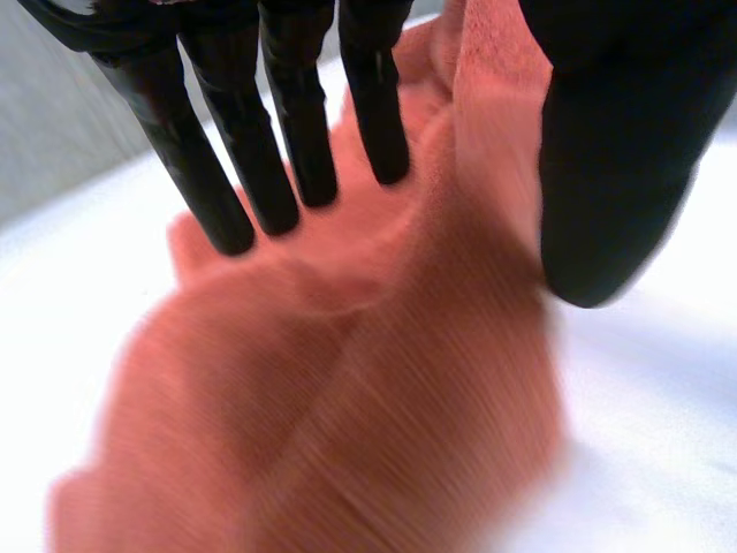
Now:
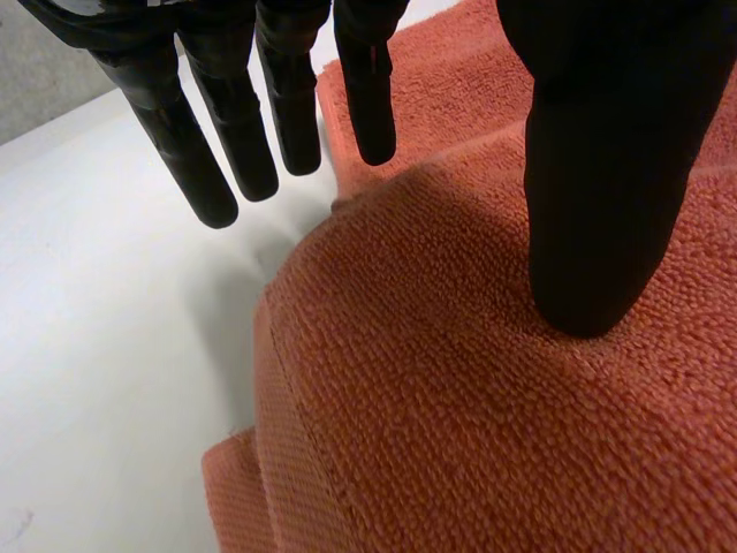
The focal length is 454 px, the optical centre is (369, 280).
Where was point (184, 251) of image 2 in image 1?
[92, 352]
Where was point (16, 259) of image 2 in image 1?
out of view
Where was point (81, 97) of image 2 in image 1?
[9, 218]
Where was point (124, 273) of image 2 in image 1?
[39, 375]
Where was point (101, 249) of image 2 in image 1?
[19, 355]
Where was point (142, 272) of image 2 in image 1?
[54, 373]
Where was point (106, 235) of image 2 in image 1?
[24, 343]
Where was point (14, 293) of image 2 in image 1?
out of view
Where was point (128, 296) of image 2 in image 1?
[40, 395]
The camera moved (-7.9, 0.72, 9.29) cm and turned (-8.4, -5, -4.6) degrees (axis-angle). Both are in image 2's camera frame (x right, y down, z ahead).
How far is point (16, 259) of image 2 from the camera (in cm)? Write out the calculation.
Same point in image 1: out of view, so can't triangulate
Depth by eye ≈ 39.4 cm
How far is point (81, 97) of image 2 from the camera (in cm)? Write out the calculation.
Same point in image 1: (9, 218)
Lens distortion: small
Without the rotation = (9, 218) rotated by (8.4, 5, 4.6) degrees = (67, 128)
Parallax in y = 128 - 97 = 31 px
Pixels from centre = 128 - 280 = -152 px
Depth = (focal length · move down - pixels from centre · move ahead) / parallax = (454 · 0.72 - (-152) · 9.29) / 31 = (326.88 - (-1412.08)) / 31 = 1738.96 / 31 = 56.1 cm
